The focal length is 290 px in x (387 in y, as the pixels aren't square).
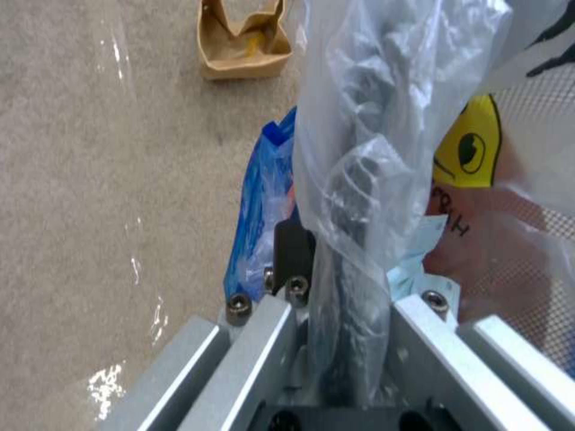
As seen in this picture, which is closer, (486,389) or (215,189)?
(486,389)

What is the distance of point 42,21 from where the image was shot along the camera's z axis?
1.299 feet

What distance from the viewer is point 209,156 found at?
16.98 inches

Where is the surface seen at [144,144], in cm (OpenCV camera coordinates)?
(-19.7, -7.3, 40.5)

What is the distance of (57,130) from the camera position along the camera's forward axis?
0.37 m

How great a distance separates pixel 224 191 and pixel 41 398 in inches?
10.66

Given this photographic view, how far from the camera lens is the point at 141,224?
38.2cm

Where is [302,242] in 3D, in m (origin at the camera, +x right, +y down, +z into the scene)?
(0.006, 0.008, 0.118)

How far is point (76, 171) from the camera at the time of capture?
37.1 cm

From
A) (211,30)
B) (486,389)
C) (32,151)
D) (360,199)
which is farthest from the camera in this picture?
(211,30)

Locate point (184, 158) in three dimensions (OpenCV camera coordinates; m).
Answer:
(-0.147, -0.060, 0.419)

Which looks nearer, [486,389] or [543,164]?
[486,389]

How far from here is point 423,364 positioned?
7.3cm

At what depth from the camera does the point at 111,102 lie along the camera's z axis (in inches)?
15.88

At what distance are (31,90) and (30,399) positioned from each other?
0.28m

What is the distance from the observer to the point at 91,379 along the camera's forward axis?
329mm

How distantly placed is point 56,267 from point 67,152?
11.1cm

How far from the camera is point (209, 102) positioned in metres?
0.45

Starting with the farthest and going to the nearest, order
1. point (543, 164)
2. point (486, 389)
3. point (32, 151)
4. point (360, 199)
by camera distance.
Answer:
point (32, 151)
point (543, 164)
point (360, 199)
point (486, 389)

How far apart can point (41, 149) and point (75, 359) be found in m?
0.20

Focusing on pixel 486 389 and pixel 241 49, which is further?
pixel 241 49

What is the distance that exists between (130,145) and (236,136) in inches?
5.81
